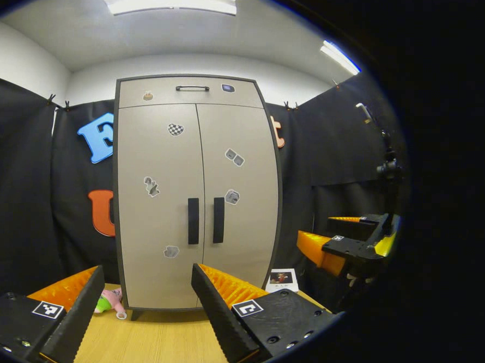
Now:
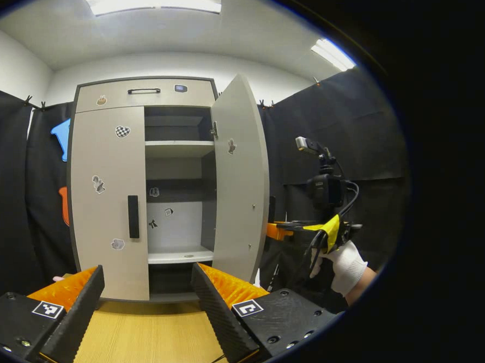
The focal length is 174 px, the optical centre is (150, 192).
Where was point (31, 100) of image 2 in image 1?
[55, 100]
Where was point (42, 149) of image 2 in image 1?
[69, 150]
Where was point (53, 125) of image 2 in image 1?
[80, 126]
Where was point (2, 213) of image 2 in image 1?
[27, 217]
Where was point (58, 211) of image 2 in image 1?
[88, 217]
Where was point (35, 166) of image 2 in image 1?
[61, 168]
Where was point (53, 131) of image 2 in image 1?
[80, 132]
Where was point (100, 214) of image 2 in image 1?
[154, 218]
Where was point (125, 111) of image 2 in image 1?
[175, 108]
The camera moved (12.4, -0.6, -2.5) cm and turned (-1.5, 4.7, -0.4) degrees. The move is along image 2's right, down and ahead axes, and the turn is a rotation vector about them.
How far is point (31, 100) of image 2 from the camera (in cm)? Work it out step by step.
In image 1: (55, 100)
Lens distortion: too large to triangulate
Depth ≈ 91.2 cm
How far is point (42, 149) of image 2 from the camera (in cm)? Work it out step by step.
In image 1: (69, 150)
Lens distortion: too large to triangulate
Depth ≈ 96.6 cm
